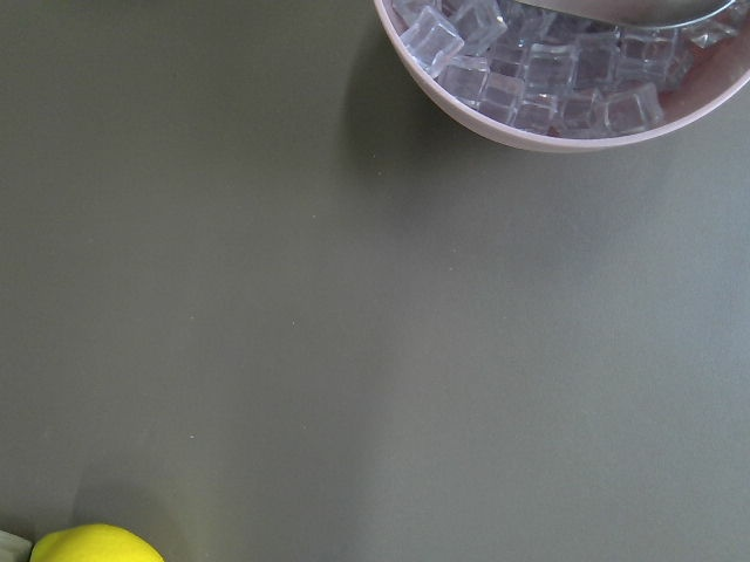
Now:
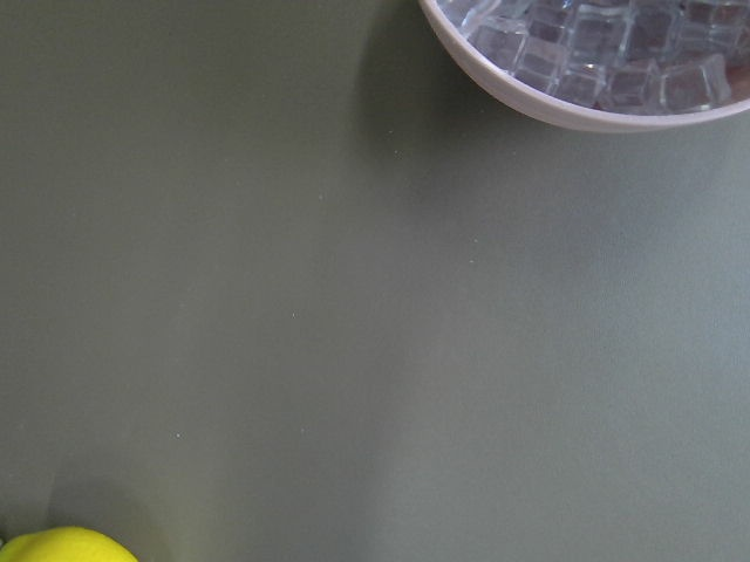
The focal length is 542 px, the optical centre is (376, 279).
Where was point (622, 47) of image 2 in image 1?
[570, 79]
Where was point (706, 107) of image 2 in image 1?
[642, 128]
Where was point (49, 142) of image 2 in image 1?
[67, 175]
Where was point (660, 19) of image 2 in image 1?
[601, 55]
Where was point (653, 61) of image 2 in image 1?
[597, 90]
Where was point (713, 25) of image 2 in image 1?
[645, 59]
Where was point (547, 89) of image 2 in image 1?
[508, 117]
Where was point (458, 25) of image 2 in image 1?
[429, 64]
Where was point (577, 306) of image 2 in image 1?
[546, 305]
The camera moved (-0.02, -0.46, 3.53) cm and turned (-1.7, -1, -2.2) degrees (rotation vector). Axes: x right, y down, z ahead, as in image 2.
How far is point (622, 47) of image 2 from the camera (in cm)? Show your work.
Same point in image 1: (570, 79)
Lens distortion: small
Corrected for the turn = (570, 79) rotated by (1.7, 1, 2.2) degrees = (591, 67)
Disparity in x = 591 - 622 = -31 px
Pixels from centre = 591 - 376 = 215 px
Depth = (focal length * move right - pixels from centre * move ahead) / disparity = (542 * (-0.02) - 215 * 3.53) / (-31) = (-10.84 - 758.95) / (-31) = -769.79 / (-31) = 24.8 cm
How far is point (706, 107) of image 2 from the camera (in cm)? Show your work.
Same point in image 1: (642, 128)
Lens distortion: small
Corrected for the turn = (642, 128) rotated by (1.7, 1, 2.2) degrees = (662, 120)
Disparity in x = 662 - 706 = -44 px
Pixels from centre = 662 - 376 = 286 px
Depth = (focal length * move right - pixels from centre * move ahead) / disparity = (542 * (-0.02) - 286 * 3.53) / (-44) = (-10.84 - 1009.58) / (-44) = -1020.42 / (-44) = 23.2 cm
